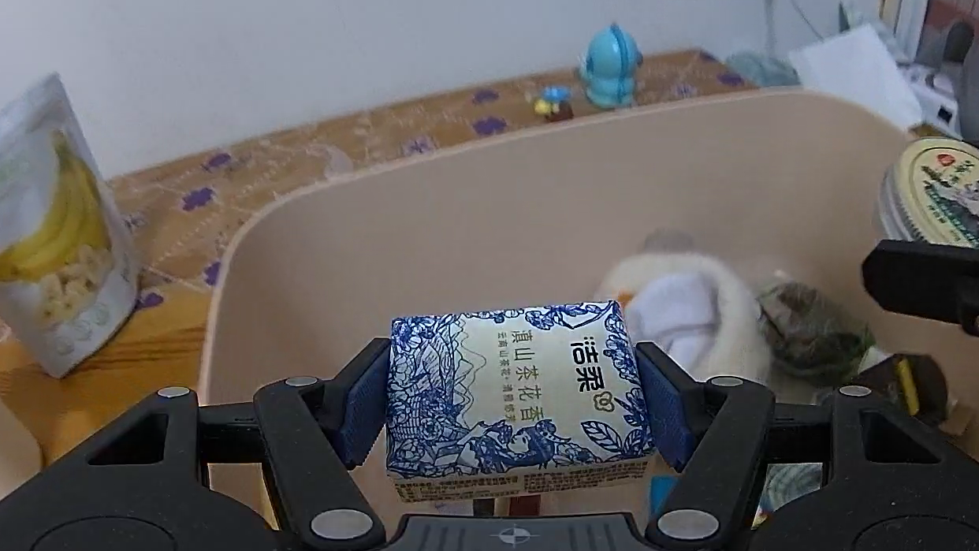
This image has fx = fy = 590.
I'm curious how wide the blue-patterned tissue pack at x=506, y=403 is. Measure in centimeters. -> Around 5.7 centimeters.
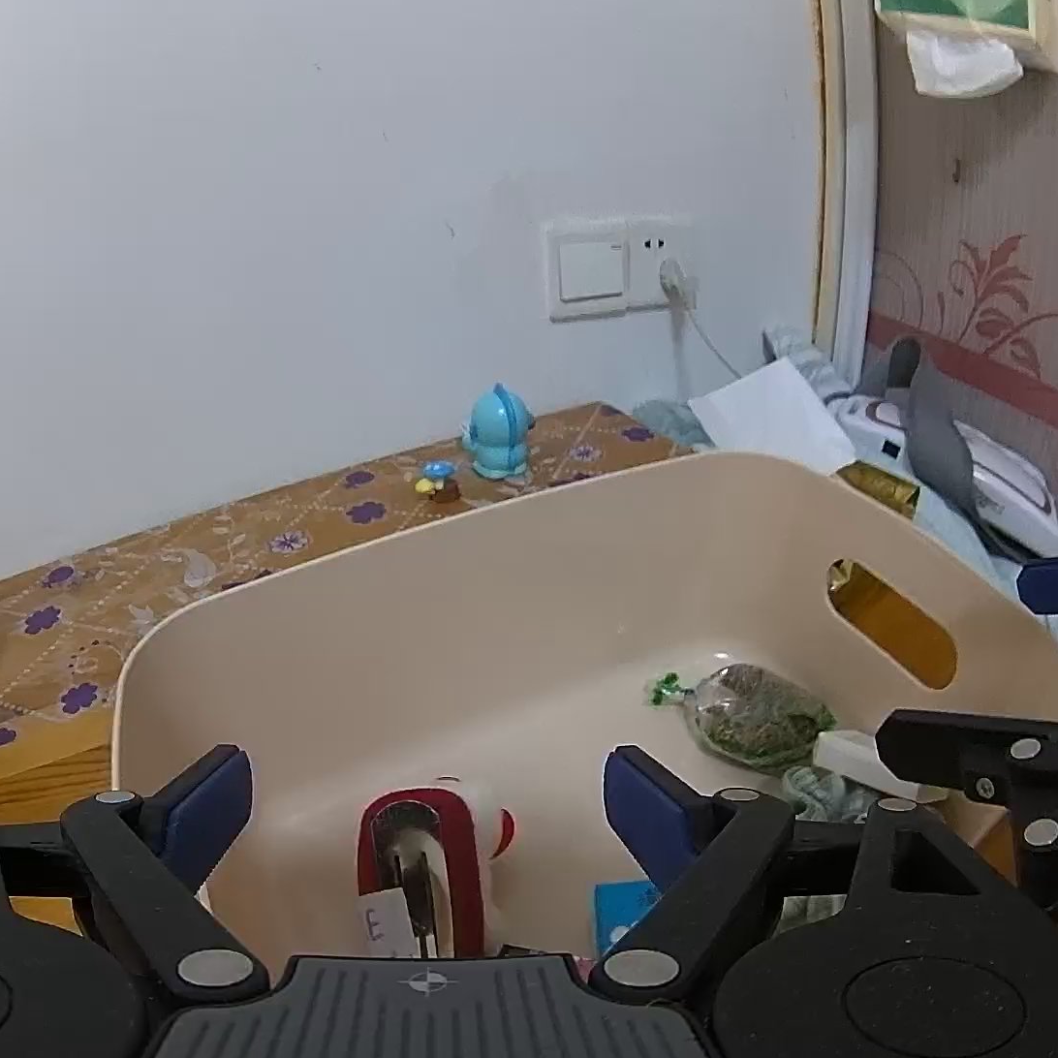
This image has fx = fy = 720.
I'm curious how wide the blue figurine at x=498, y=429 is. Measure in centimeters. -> Around 4.6 centimeters.
